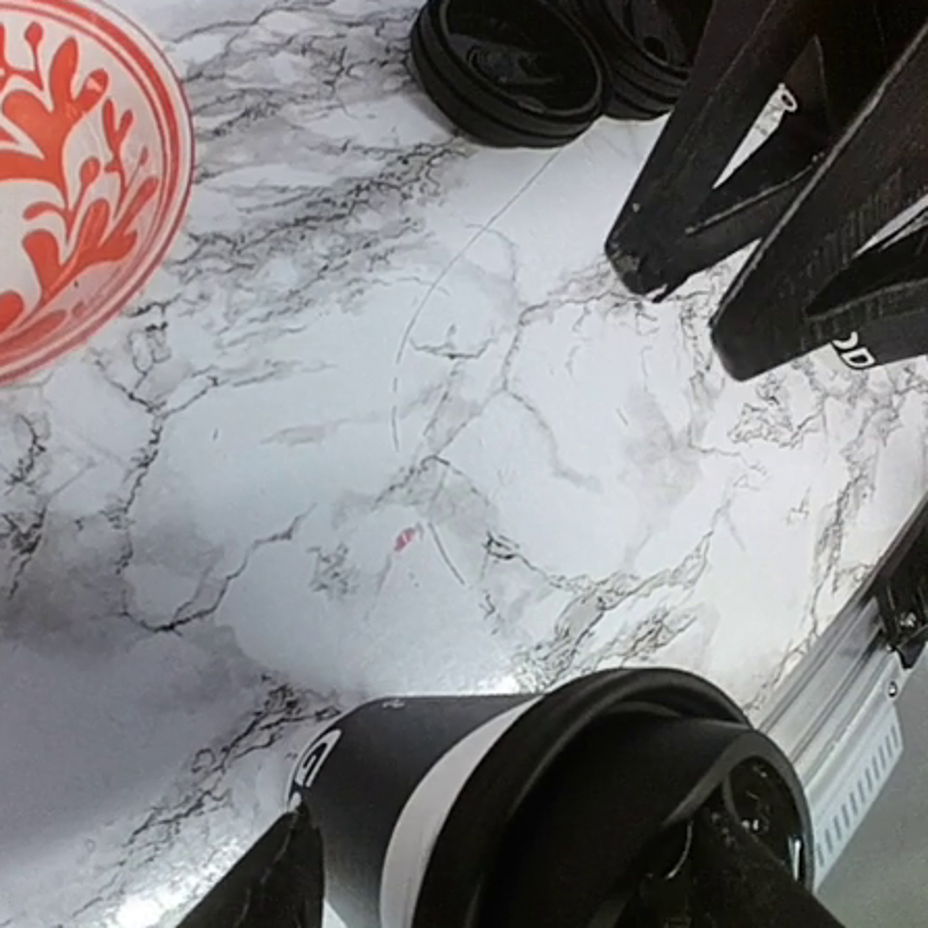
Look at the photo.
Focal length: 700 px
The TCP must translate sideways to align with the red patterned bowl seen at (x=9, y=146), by 139 mm left.
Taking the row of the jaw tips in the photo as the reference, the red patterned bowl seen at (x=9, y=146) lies above it.
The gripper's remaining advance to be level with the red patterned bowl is 111 mm.
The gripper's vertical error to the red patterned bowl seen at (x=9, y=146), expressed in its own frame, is 111 mm up.
